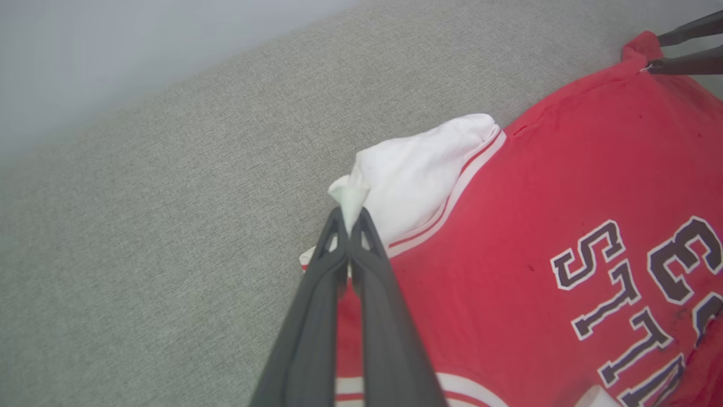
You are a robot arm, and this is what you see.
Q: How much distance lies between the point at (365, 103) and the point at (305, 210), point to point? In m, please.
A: 0.109 m
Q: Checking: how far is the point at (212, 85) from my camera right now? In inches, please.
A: 10.4 in
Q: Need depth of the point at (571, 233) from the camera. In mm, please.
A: 197 mm
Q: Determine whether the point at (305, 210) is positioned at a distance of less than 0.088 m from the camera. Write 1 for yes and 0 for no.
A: 0
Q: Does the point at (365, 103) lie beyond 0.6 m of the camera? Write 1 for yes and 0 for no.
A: 0
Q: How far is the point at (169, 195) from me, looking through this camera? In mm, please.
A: 206 mm
